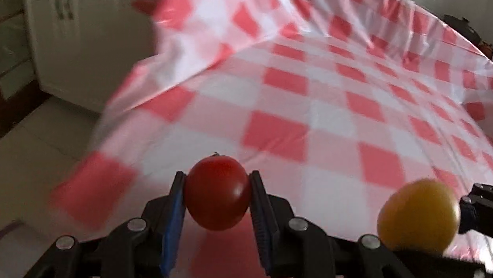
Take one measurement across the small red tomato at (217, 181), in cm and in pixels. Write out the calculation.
Actual span ≈ 3.7 cm
Opposite edges: (217, 154), (217, 231)
Span in the image = 231 − 154 = 77 px
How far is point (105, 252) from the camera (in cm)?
6.2
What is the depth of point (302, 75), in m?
0.31
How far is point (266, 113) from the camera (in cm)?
23.1
